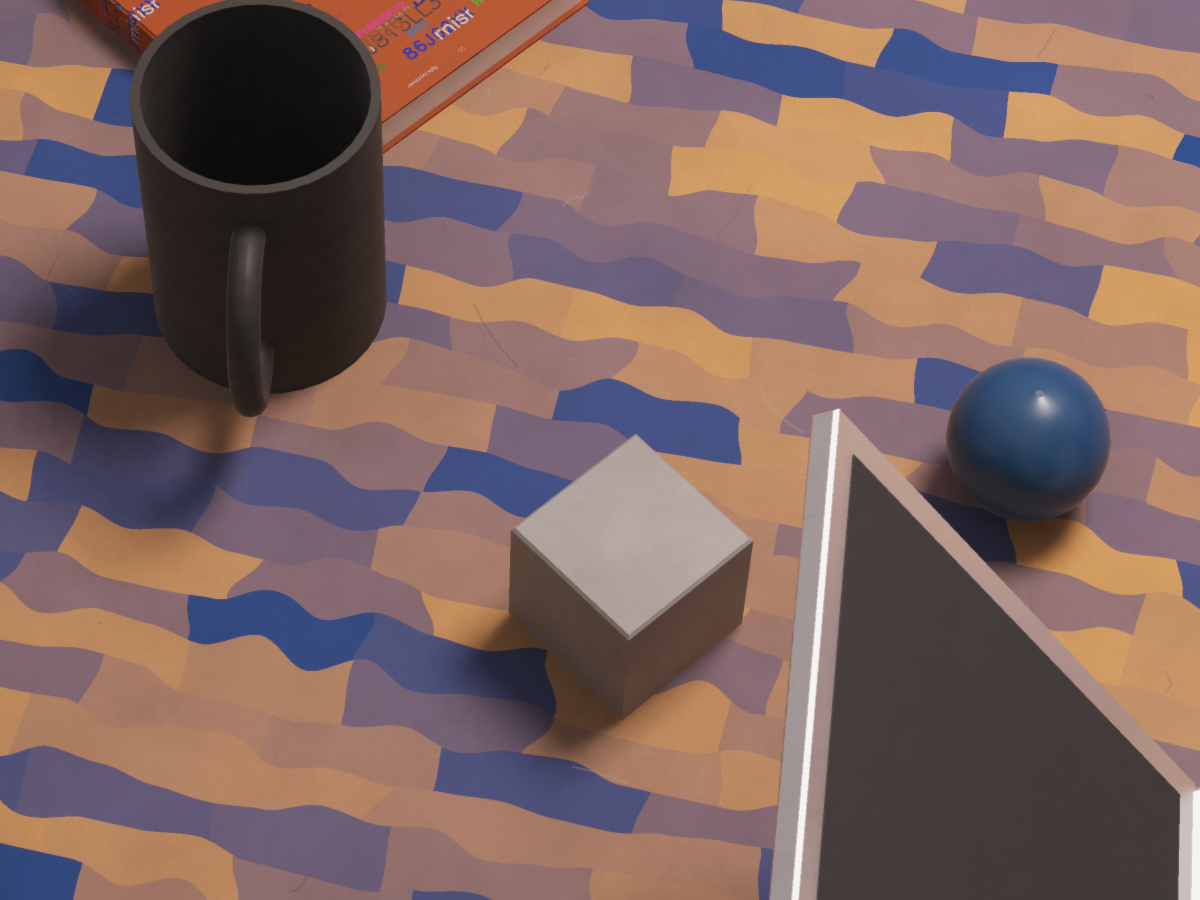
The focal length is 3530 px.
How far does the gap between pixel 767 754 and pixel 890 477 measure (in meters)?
0.166

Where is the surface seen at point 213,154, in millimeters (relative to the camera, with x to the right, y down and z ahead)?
(-122, -93, 1116)

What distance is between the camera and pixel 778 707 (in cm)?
105.8

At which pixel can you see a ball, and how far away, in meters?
(1028, 439), 1.058 meters

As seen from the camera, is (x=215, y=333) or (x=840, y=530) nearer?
(x=840, y=530)

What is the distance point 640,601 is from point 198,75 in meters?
0.217

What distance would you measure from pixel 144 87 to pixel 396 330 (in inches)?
4.93

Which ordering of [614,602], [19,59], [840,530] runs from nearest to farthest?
[840,530] → [614,602] → [19,59]

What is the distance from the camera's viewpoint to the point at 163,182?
1.038 m

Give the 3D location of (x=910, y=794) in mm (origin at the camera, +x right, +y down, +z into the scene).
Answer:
(77, 86, 877)

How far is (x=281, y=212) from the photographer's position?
1.034 meters

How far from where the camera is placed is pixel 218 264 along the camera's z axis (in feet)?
3.467

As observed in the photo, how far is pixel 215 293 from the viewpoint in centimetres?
107.0

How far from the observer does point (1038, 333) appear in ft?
3.724

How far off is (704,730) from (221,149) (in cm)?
24.3

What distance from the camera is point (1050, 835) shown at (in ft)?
3.088

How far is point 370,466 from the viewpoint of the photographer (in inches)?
43.26

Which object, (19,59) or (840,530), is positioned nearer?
(840,530)
